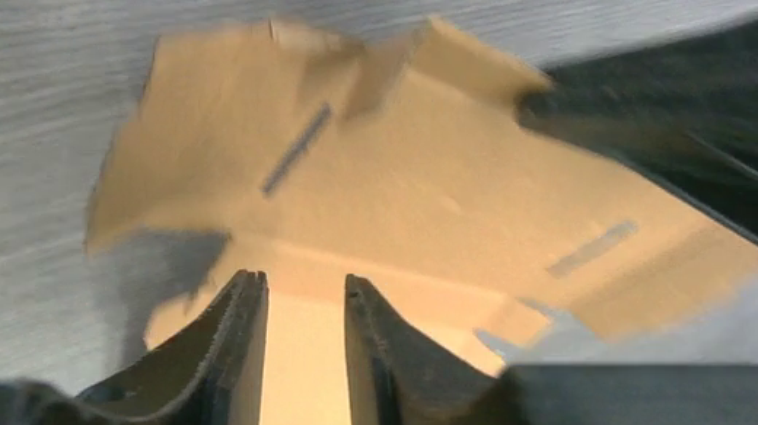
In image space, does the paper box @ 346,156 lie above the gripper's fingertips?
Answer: yes
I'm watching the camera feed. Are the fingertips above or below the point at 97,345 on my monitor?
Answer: above
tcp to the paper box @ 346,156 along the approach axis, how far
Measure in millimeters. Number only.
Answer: 54
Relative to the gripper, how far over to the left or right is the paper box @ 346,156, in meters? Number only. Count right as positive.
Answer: 0.014
